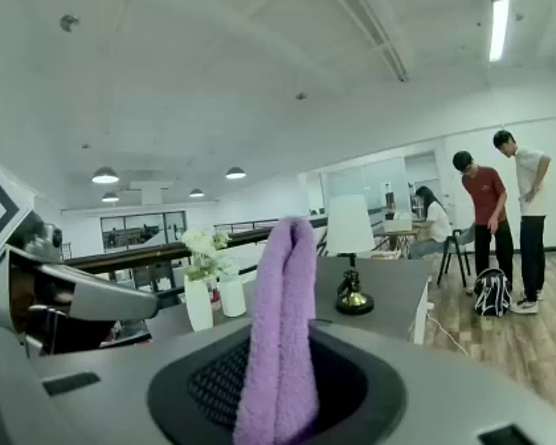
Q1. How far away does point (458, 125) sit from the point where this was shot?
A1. 2.45m

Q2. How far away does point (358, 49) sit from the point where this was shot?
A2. 2.38m

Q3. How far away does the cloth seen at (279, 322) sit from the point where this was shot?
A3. 0.08m

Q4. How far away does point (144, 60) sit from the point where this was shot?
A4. 2.10m

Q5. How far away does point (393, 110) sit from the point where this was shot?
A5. 3.16m

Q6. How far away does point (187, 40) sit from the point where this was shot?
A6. 2.03m

